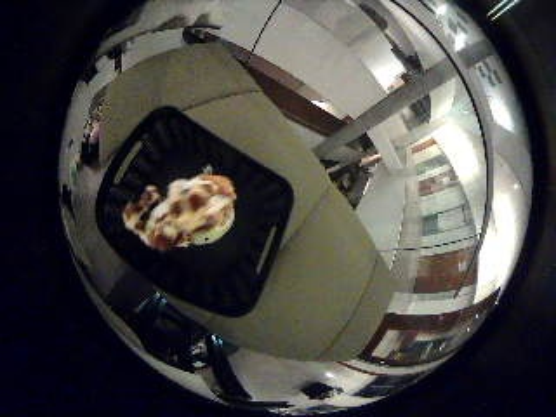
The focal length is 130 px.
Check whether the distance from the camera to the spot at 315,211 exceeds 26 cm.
yes

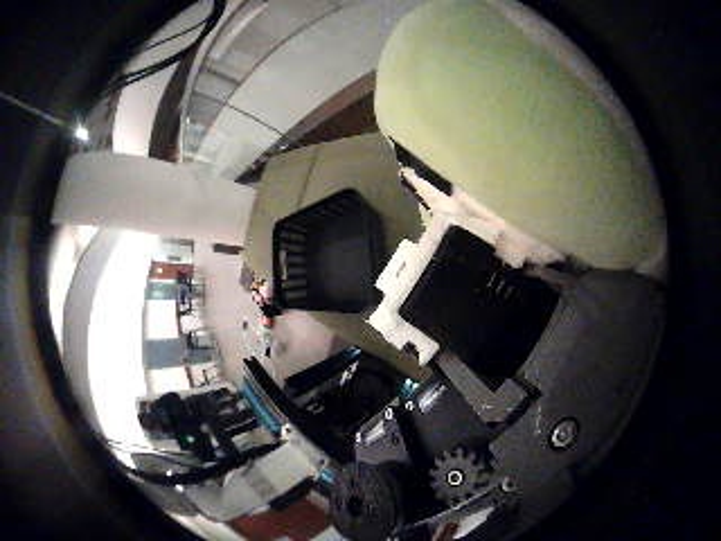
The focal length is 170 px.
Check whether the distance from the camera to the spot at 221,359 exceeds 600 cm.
no

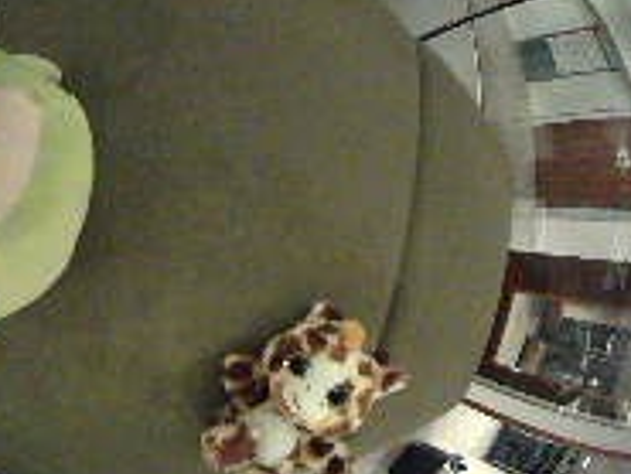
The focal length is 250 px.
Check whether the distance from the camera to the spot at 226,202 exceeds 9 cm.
yes

